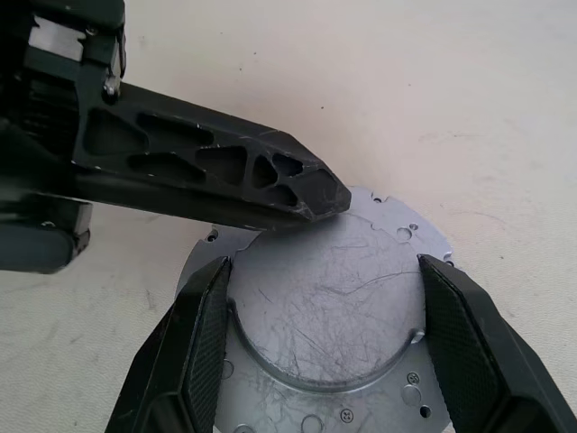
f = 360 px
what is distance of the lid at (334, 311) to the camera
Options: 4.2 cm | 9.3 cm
9.3 cm

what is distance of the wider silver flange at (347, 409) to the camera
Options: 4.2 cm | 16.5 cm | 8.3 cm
8.3 cm

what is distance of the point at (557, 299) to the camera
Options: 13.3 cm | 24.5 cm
13.3 cm

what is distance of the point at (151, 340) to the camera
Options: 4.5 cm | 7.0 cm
7.0 cm

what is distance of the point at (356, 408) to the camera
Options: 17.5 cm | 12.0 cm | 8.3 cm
8.3 cm

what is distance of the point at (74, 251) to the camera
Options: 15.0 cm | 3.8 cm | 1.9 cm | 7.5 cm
7.5 cm

